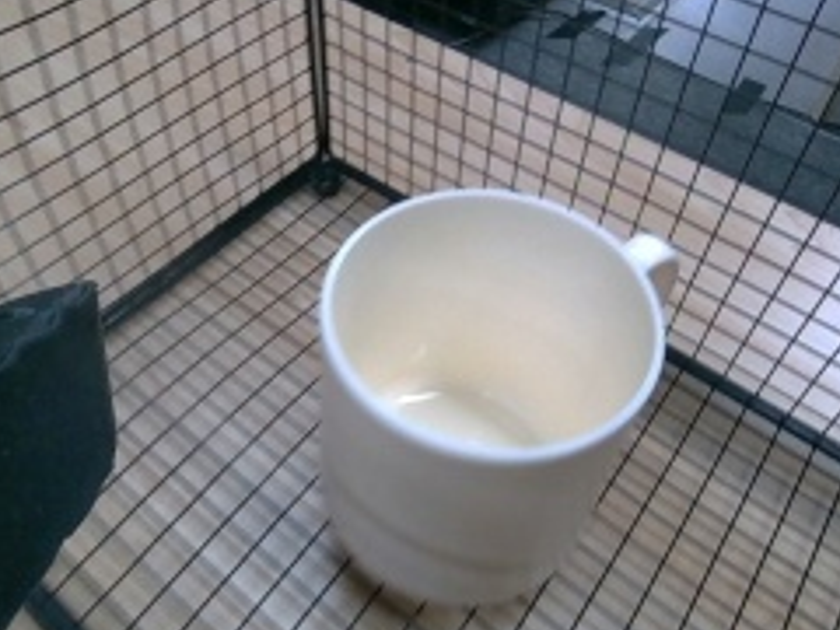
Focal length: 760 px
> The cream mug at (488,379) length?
About 112 mm.
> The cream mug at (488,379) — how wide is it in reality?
The cream mug at (488,379): about 67 mm.
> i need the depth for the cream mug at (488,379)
259 mm from the camera.
